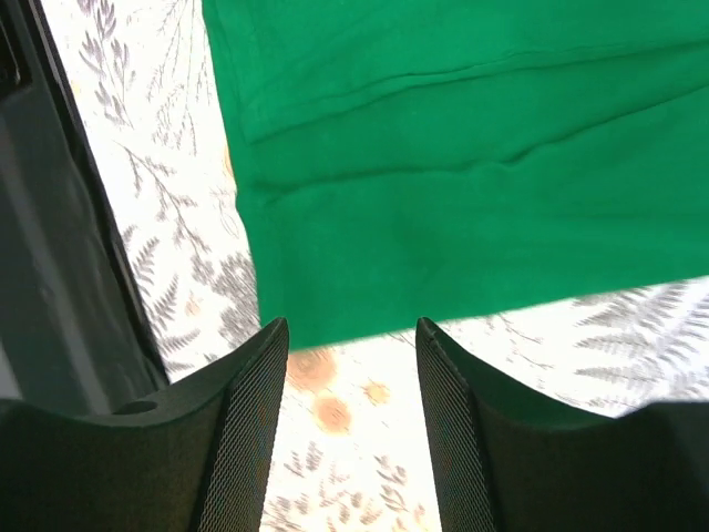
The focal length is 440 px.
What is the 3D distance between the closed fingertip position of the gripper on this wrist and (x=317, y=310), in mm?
145

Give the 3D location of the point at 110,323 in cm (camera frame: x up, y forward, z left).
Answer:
(-4.0, 32.9, 18.7)

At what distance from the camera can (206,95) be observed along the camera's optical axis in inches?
11.40

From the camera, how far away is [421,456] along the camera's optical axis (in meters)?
0.303

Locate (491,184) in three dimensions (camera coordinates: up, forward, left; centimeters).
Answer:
(5.1, 25.7, -8.1)

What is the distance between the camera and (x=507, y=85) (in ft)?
0.831

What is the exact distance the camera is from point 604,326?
0.884 feet

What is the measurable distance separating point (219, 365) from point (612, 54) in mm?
256

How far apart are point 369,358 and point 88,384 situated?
0.746 feet

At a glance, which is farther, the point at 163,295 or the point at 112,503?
the point at 163,295

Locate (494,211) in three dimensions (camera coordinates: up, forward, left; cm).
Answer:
(3.6, 26.0, -8.4)

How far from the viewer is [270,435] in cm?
12.0

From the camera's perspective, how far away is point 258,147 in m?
0.286

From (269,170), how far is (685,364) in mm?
288

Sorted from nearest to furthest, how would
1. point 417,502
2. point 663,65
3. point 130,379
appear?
point 663,65
point 417,502
point 130,379

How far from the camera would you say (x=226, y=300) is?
31.0 cm

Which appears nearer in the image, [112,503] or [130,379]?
[112,503]

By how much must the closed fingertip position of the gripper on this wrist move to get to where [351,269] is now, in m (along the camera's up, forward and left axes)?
(0.020, 0.136, 0.001)

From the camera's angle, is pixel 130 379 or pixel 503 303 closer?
pixel 503 303

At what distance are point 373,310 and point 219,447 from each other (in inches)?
8.48

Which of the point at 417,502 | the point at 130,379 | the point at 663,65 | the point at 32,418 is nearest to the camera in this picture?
the point at 32,418

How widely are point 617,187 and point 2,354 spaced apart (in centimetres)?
46.3

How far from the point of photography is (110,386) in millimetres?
338

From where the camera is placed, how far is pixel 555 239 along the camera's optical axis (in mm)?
257

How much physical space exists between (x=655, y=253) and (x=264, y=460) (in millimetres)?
247

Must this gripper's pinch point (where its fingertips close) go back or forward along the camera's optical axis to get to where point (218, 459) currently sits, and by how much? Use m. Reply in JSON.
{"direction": "back", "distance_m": 0.074}

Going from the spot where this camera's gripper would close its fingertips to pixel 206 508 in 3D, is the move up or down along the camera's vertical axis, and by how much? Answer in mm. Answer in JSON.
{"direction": "down", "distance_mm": 19}
